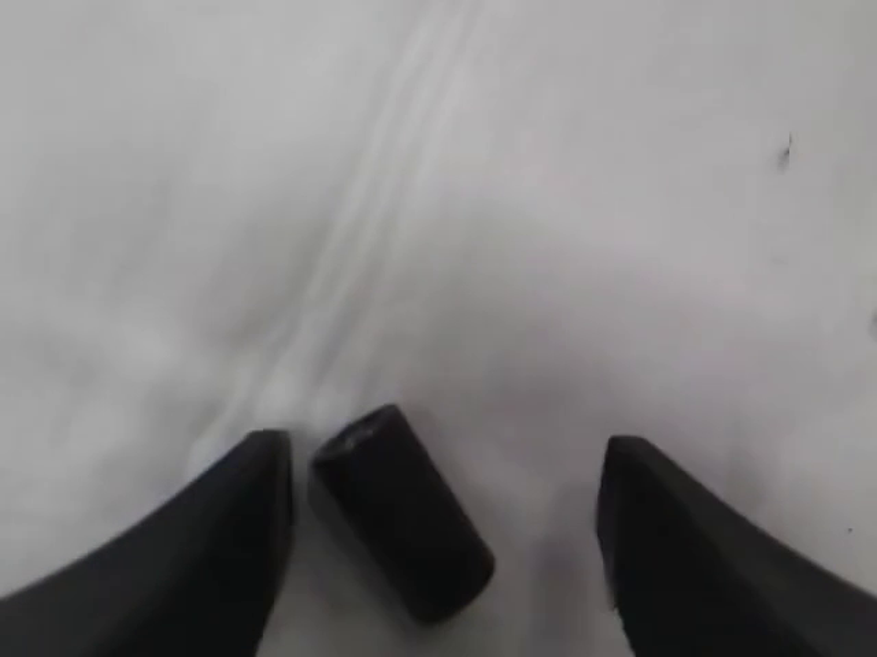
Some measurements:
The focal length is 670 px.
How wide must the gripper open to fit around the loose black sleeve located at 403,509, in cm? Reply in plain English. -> Side to side, the width of the loose black sleeve located at 403,509 is about 1.8 cm.
